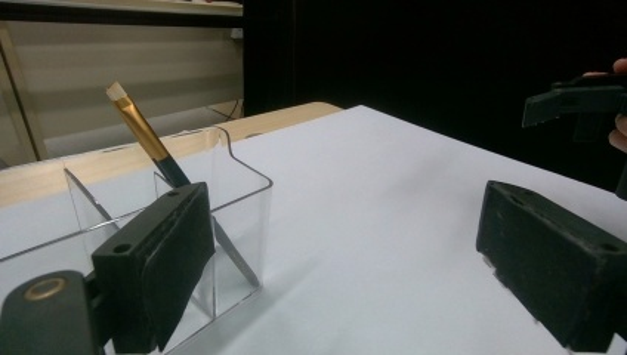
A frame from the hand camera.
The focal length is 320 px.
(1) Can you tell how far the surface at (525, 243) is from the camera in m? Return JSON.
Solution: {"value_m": 0.07}
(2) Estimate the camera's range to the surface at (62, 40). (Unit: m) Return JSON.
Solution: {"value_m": 1.13}
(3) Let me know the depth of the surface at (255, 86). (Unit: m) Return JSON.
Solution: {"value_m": 1.43}
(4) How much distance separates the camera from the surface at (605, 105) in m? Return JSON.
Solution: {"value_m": 0.28}
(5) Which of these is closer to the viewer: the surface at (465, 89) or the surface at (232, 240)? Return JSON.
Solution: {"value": "surface at (232, 240)"}
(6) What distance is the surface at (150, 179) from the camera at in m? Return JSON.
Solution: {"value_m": 0.19}
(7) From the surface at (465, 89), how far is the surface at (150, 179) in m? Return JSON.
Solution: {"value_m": 1.18}
